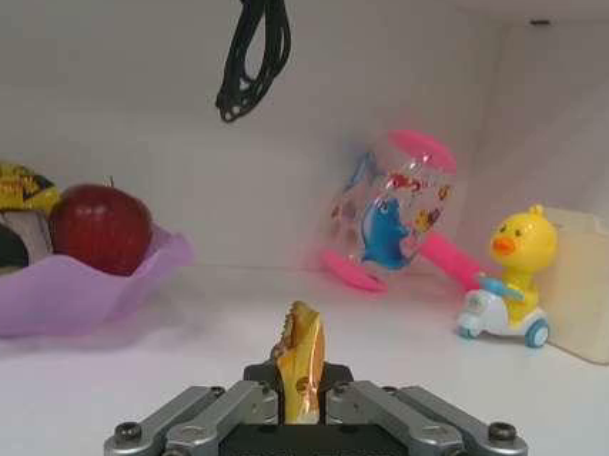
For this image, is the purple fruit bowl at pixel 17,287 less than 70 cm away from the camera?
Yes.

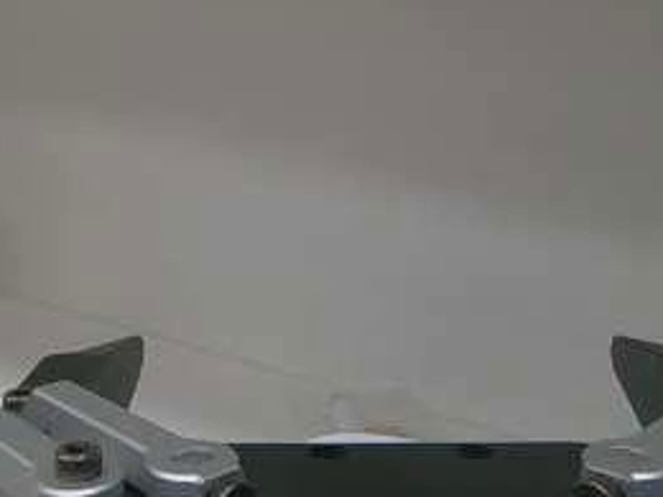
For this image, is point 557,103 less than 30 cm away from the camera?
No.

